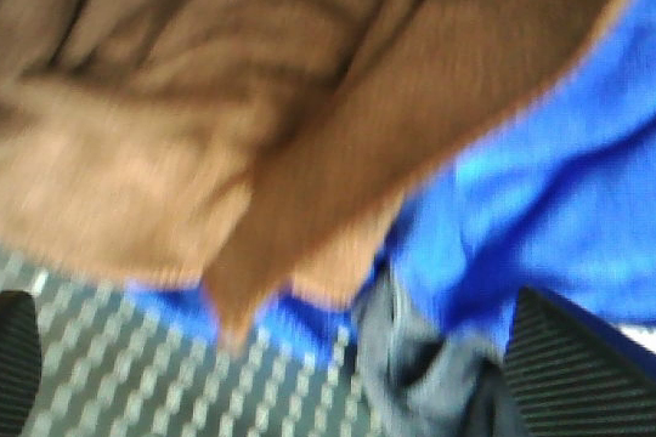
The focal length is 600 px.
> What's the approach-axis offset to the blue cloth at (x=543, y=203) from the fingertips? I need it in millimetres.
Estimated 60 millimetres.
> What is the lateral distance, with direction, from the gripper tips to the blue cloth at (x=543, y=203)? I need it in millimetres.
Just about 80 millimetres right.
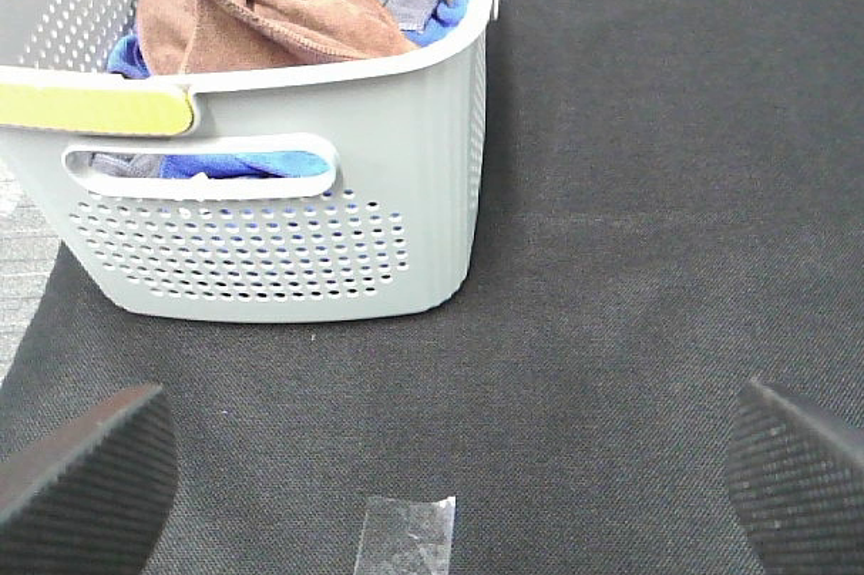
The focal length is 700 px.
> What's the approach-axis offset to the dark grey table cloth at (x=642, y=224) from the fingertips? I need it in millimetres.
Estimated 338 millimetres.
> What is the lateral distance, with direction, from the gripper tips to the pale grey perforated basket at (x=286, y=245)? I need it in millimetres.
Just about 80 millimetres left.
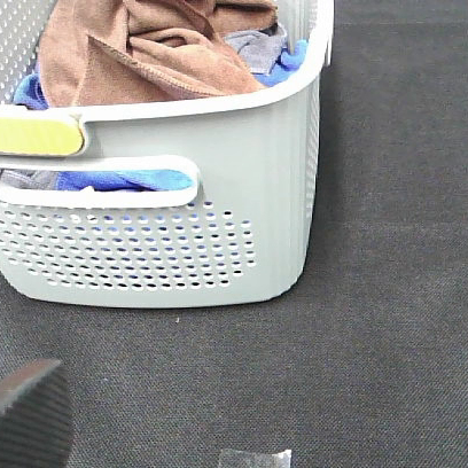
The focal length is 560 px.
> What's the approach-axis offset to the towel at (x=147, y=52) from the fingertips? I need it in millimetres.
Estimated 411 millimetres.
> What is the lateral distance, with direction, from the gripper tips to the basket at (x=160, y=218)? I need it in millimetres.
Just about 77 millimetres left.
